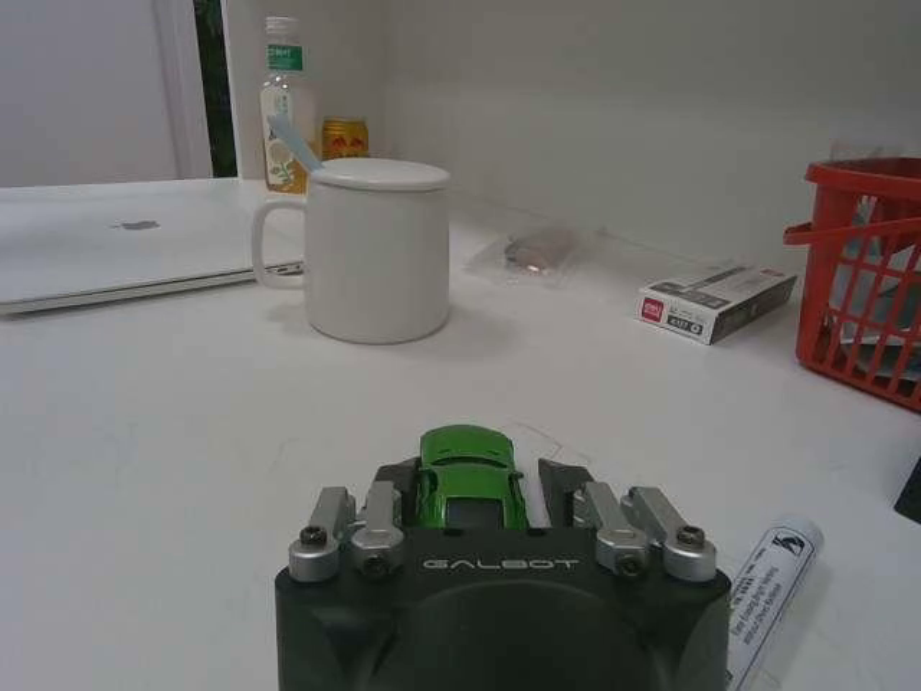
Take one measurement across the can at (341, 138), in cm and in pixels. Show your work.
Actual span ≈ 6.0 cm
Opposite edges: (323, 138), (367, 138)
Apparent span = 367 - 323 = 44 px
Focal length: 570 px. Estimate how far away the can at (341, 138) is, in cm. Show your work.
Depth = focal length · actual span / apparent span = 570 · 6.0 / 44 = 77.7 cm
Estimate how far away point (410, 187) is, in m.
0.304
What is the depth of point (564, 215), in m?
0.662
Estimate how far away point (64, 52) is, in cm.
182.0
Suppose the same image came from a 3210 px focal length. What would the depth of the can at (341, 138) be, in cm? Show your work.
Depth = focal length · actual span / apparent span = 3210 · 6.0 / 44 = 437.7 cm
